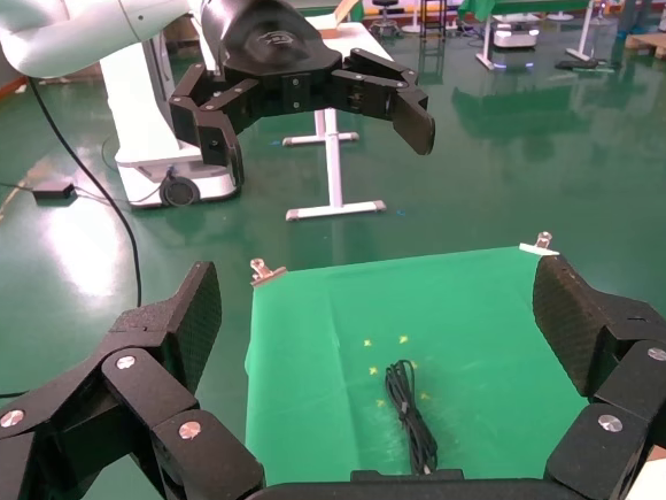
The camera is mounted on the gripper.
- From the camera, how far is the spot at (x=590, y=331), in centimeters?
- Around 11.4 cm.
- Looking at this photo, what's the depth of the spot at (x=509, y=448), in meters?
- Roughly 0.646 m.
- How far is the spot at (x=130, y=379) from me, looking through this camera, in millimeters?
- It's about 95 mm away.
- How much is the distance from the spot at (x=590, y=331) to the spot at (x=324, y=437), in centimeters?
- Estimated: 61.3 cm.
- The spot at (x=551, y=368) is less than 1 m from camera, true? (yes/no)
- Yes
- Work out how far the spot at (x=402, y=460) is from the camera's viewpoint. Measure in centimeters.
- The spot at (x=402, y=460) sits about 64.2 cm away.
